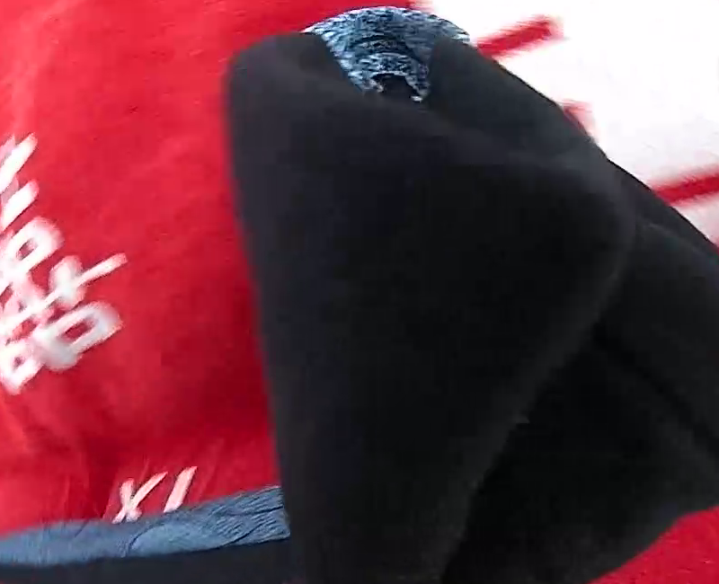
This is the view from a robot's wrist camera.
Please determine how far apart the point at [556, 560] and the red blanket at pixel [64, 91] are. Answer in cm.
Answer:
29.6 cm
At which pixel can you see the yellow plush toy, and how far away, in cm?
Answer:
I can't find the yellow plush toy in this picture.
